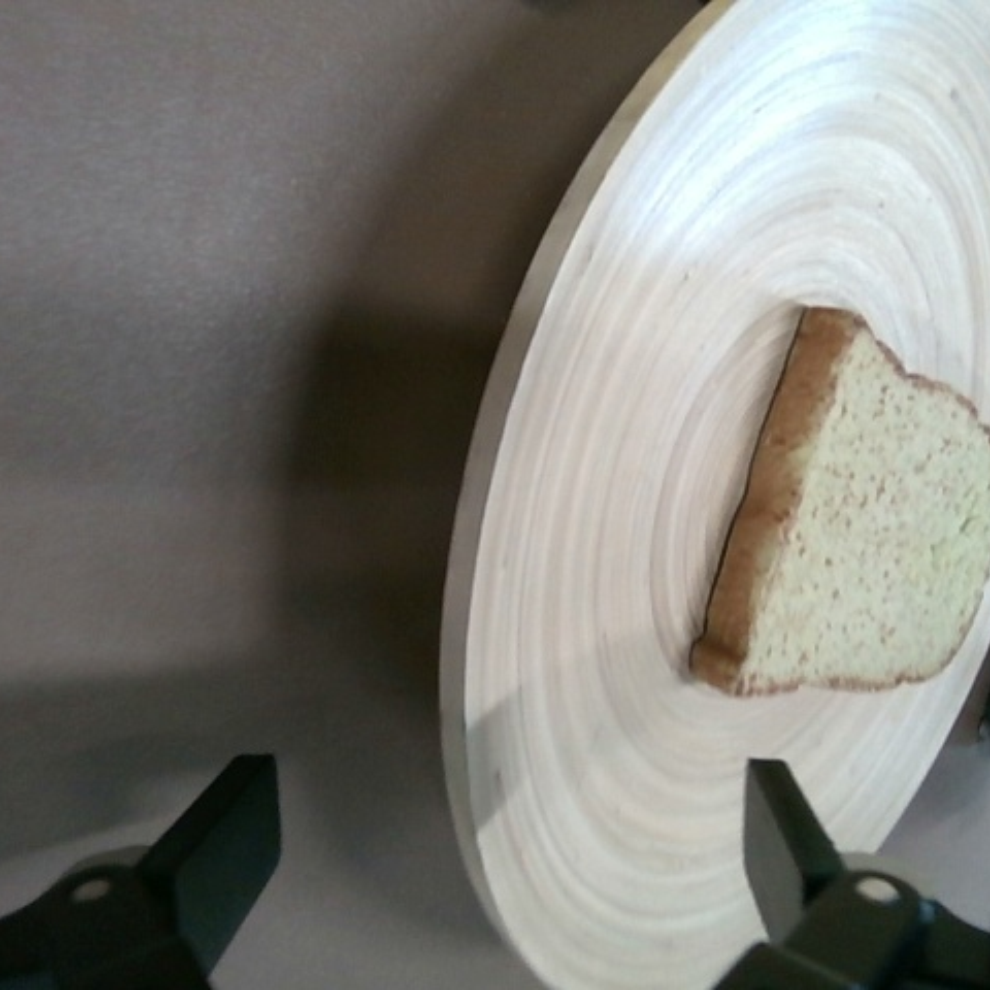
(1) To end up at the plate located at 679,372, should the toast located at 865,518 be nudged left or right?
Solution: Left
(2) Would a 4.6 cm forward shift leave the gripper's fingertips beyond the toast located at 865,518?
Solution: Nope
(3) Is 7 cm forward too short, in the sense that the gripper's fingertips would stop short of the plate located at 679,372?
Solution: Nope
